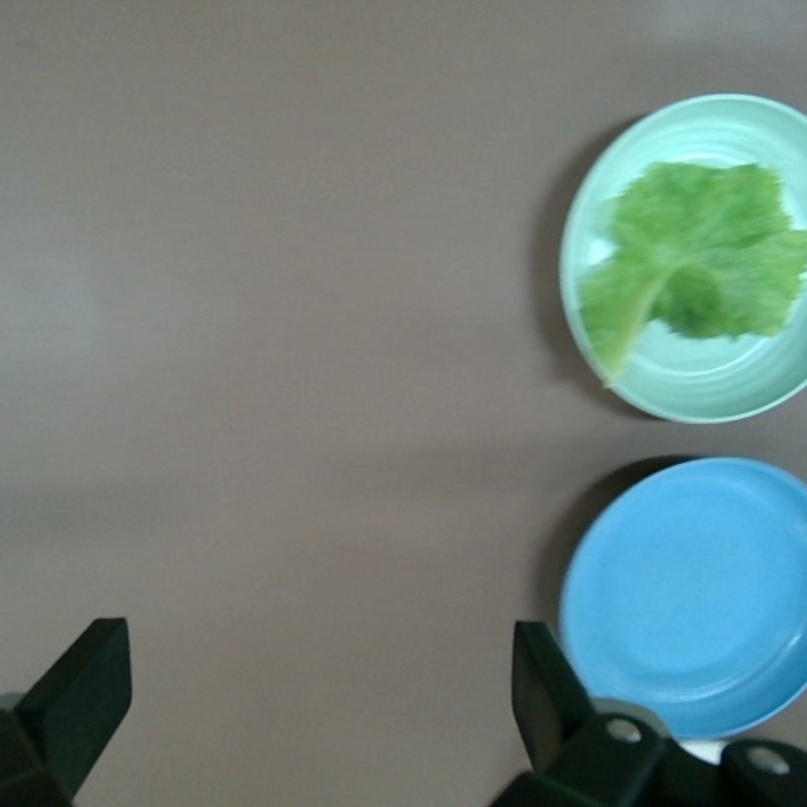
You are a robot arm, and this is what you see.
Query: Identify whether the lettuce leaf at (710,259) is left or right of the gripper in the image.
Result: Right
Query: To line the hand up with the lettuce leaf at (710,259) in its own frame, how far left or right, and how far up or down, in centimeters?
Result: 22.4cm right / 13.4cm up
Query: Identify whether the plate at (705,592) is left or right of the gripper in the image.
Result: Right
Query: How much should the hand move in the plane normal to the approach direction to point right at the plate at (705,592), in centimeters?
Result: 24.8cm right / 8.8cm down
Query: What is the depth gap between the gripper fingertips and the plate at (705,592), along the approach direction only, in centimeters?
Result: 27.7cm
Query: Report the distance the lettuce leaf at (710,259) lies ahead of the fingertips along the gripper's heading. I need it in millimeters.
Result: 247mm
